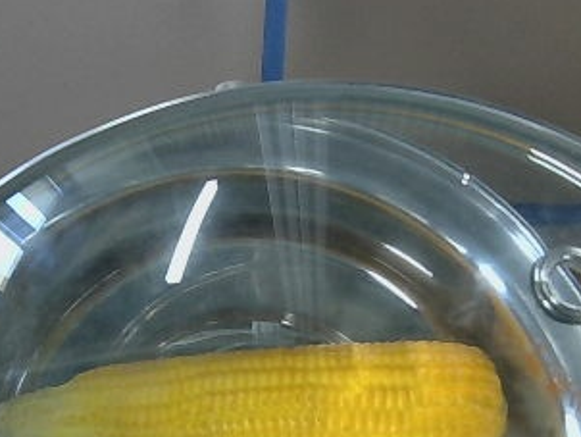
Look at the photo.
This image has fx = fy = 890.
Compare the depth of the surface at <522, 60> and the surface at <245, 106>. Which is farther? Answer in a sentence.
In this photo, of the surface at <522, 60> and the surface at <245, 106>, the more distant one is the surface at <522, 60>.
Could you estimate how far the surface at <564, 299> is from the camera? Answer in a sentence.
The distance from the camera to the surface at <564, 299> is 231 mm.
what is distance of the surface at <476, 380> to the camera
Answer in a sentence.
From the lens, the surface at <476, 380> is about 298 mm away.
